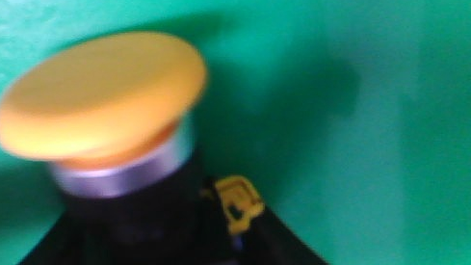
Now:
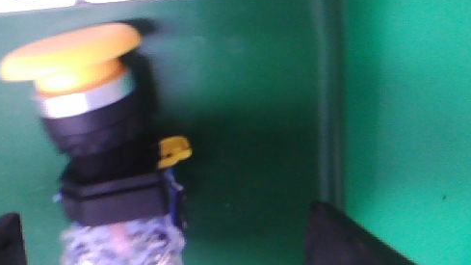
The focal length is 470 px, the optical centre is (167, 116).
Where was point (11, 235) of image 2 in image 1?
on the gripper
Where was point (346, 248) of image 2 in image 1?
on the gripper
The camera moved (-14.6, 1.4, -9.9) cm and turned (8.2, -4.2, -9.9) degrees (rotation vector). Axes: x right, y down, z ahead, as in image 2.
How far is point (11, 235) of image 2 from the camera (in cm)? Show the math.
In image 1: it moves with the camera, so can't triangulate
Estimated depth ~ 10.3 cm
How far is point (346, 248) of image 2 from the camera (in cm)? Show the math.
In image 1: it moves with the camera, so can't triangulate
Estimated depth ~ 9.3 cm
